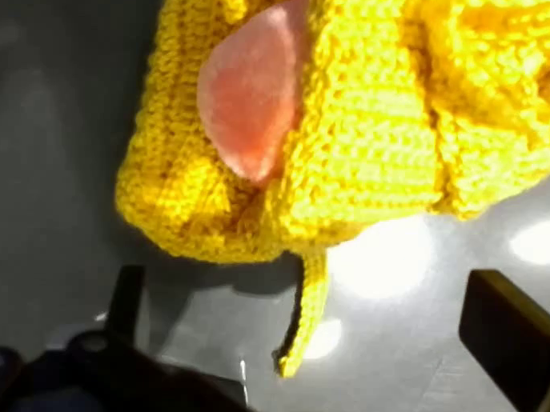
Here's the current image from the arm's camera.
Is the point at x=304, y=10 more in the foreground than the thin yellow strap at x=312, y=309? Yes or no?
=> Yes.
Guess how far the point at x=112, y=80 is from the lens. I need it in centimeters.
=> About 30cm from the camera.
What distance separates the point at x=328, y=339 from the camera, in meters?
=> I'd say 0.30m.
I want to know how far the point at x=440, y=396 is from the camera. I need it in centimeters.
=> Estimated at 31cm.
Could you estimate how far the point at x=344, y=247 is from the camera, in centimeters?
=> 30cm.
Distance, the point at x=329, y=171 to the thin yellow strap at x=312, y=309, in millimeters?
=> roughly 107mm
